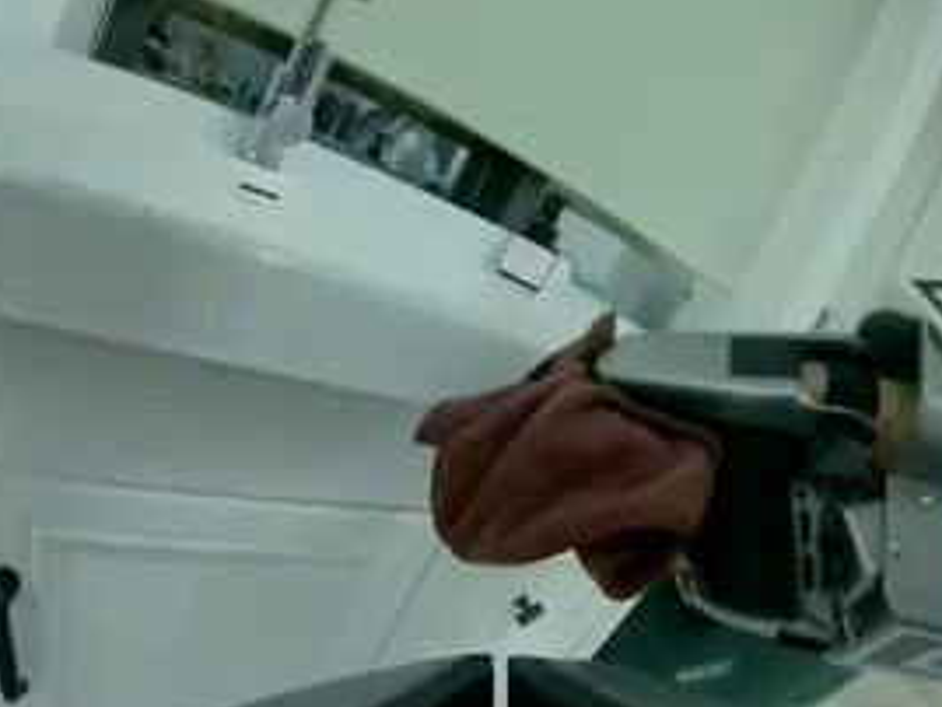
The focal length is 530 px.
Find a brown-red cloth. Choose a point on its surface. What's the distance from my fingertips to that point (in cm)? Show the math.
Where the fingertips would meet: at (524, 649), depth: about 11.0 cm
Brown-red cloth: at (555, 467), depth: about 18.3 cm
Forward = object depth - fingertip depth = 18.3 - 11.0 = 7.3 cm
Right of the fingertips: about 1.5 cm
Down from the fingertips: about -3.2 cm
Distance = sqrt(forward^2 + right^2 + down^2) = sqrt(7.3^2 + 1.5^2 + (-3.2)^2) = 8.1 cm
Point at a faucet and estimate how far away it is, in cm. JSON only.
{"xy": [281, 124], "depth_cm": 47.2}
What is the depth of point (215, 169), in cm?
47.1
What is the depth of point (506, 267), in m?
0.704
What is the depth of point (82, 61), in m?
0.419
